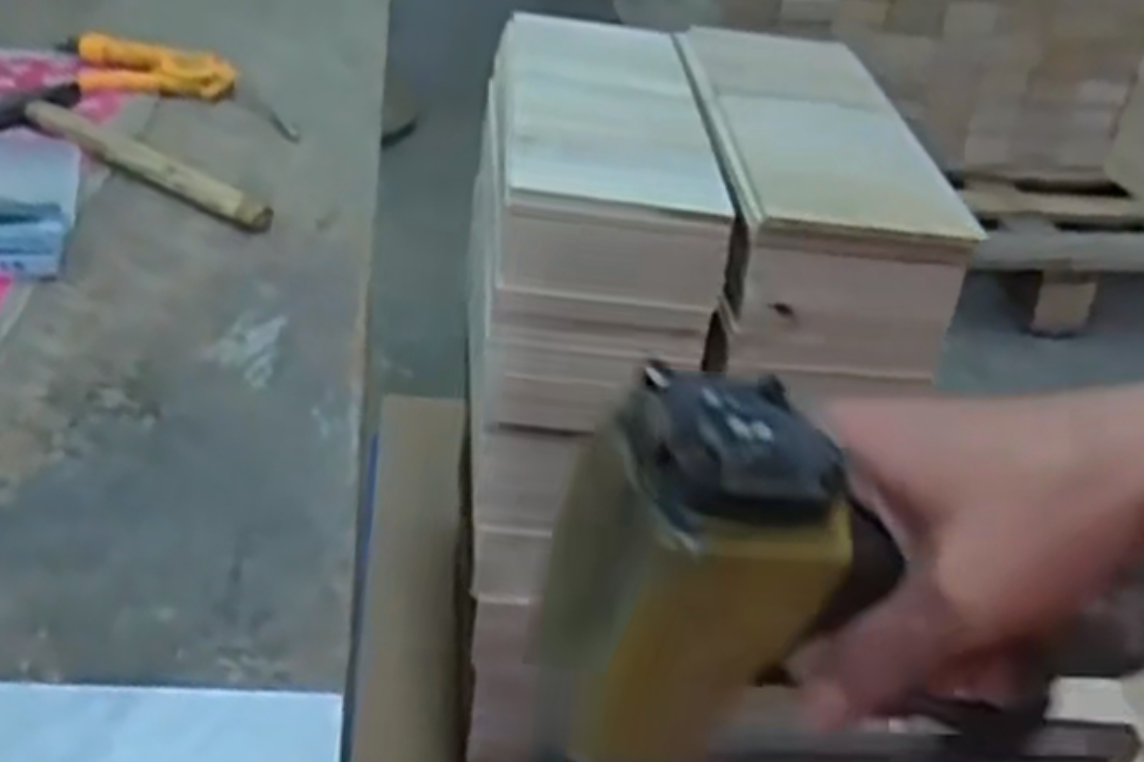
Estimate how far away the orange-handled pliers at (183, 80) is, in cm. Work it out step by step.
Opposite edges: (75, 81), (299, 133)
Actual span across the view ≈ 17.6 cm
Span in pixels = √((299 − 75)² + (133 − 81)²) = 230 px
Focal length ≈ 1310 px
Distance from the camera = focal length × actual span / span in pixels = 1310 × 17.6 / 230 = 100.2 cm
